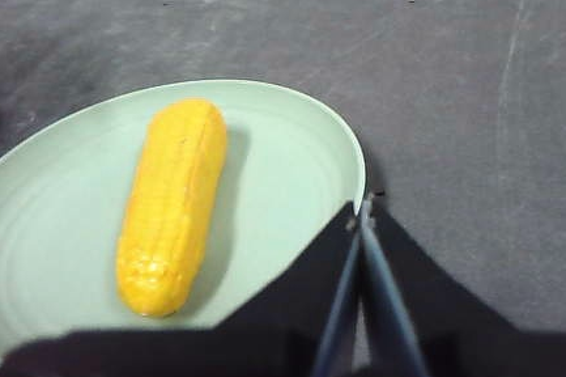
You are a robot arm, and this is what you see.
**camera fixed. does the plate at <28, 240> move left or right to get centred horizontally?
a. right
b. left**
a

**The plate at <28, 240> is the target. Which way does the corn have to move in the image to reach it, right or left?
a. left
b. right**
a

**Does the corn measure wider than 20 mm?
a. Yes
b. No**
a

